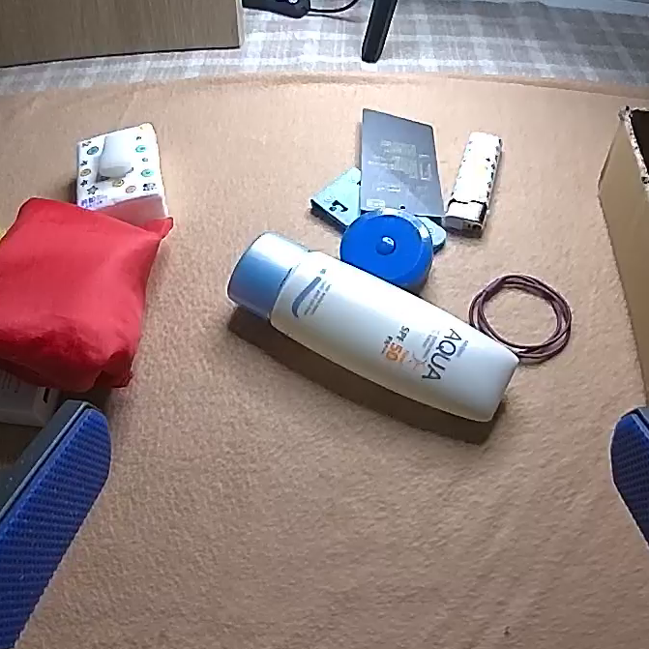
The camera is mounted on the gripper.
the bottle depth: 28cm
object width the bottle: 5cm
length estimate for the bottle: 14cm
